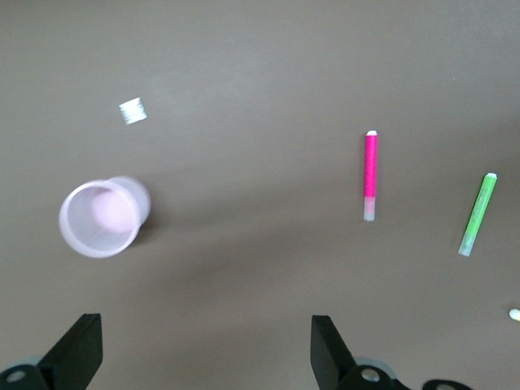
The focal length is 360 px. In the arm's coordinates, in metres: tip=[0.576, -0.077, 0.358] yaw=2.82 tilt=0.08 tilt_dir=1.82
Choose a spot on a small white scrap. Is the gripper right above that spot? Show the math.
Small white scrap: pixel (132, 109)
Where the gripper would land: (211, 193)
Gap right in the image ≈ -0.108 m
Gap up in the image ≈ 0.122 m
Image right, in the arm's axes = (cos(yaw), sin(yaw)) = (cos(2.82), sin(2.82)) = (-0.949, 0.316)
Image up, in the arm's axes = (-sin(yaw), cos(yaw)) = (-0.316, -0.949)
Move = gap right * image right + gap up * image up = -0.108 * (-0.949, 0.316) + 0.122 * (-0.316, -0.949) = (0.064, -0.150) m
Target = tip + move = (0.576, -0.077) + (0.064, -0.150) = (0.640, -0.227) m
Distance to move = sqrt(0.064^2 + (-0.150)^2) = 0.163 m
Lined up (within 0.02 m)? 0.163 >= 0.02, so no
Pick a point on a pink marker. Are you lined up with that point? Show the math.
Pink marker: pixel (372, 135)
Where the gripper would land: (211, 193)
Gap right in the image ≈ 0.232 m
Gap up in the image ≈ 0.081 m
Image right, in the arm's axes = (cos(yaw), sin(yaw)) = (cos(2.82), sin(2.82)) = (-0.949, 0.316)
Image up, in the arm's axes = (-sin(yaw), cos(yaw)) = (-0.316, -0.949)
Move = gap right * image right + gap up * image up = 0.232 * (-0.949, 0.316) + 0.081 * (-0.316, -0.949) = (-0.246, -0.004) m
Target = tip + move = (0.576, -0.077) + (-0.246, -0.004) = (0.330, -0.081) m
Distance to move = sqrt((-0.246)^2 + (-0.004)^2) = 0.246 m
Lined up (within 0.02 m)? 0.246 >= 0.02, so no
